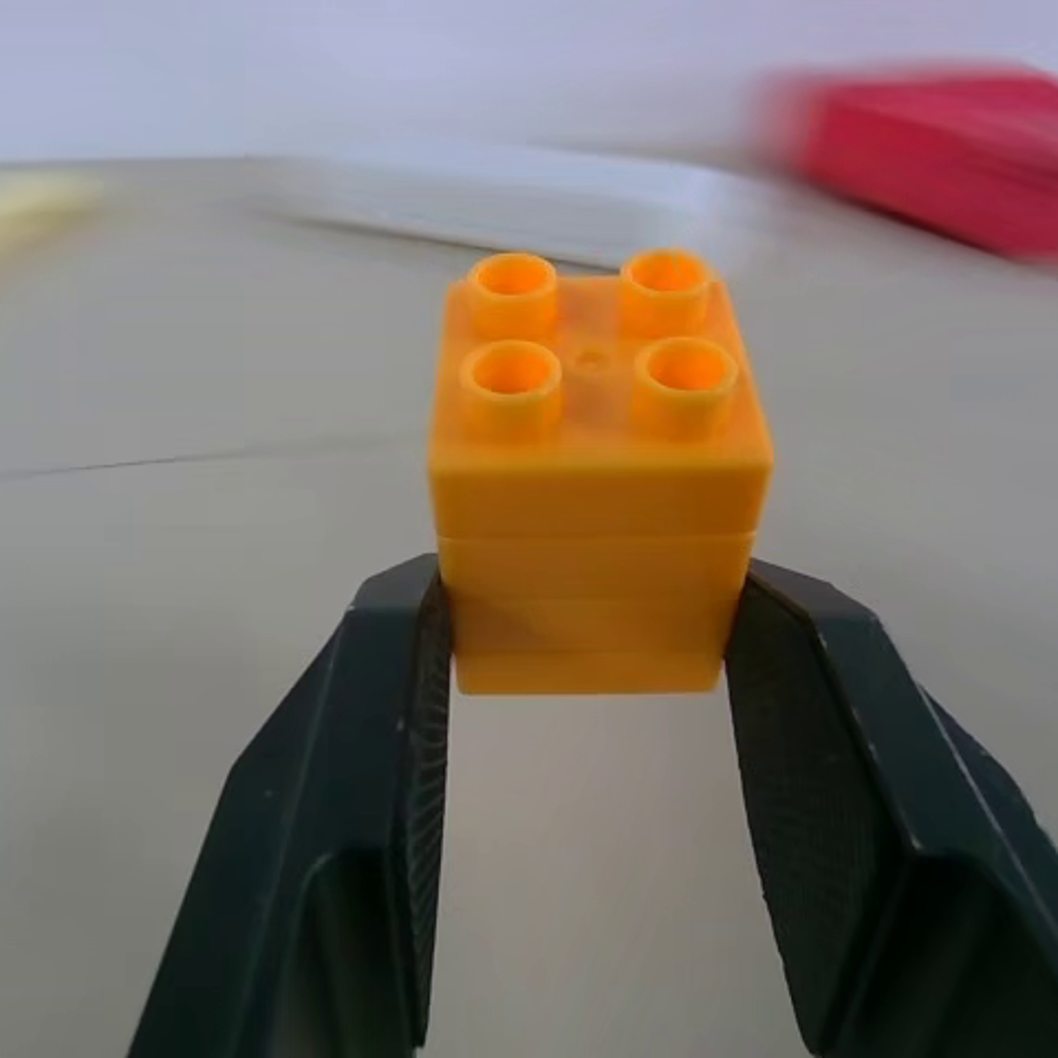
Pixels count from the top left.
Operator: What's the end-to-end length of the orange cube, in inches?
Robot: approx. 1.8 in
Operator: open gripper how much for the orange cube, in inches?
Robot: approx. 1.2 in
Operator: Need depth of the orange cube from the camera. Answer in inches.
Robot: approx. 3.1 in
